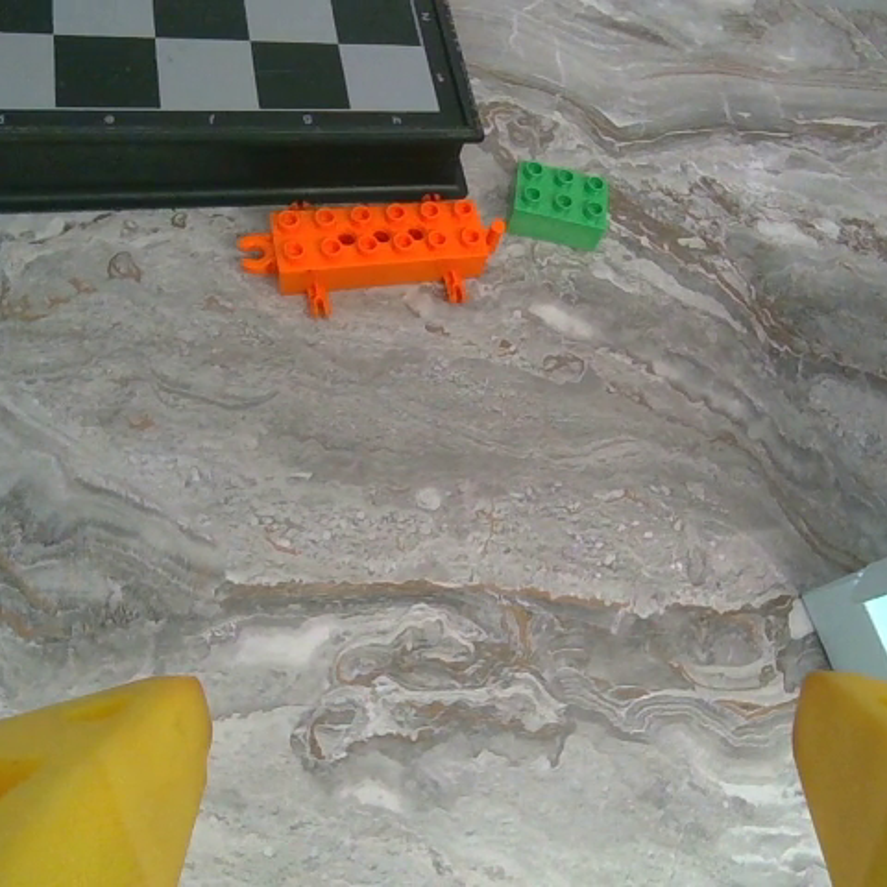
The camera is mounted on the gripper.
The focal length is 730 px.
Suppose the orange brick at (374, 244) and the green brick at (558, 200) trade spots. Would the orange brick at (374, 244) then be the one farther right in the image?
yes
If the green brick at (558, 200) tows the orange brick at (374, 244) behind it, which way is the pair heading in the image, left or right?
right
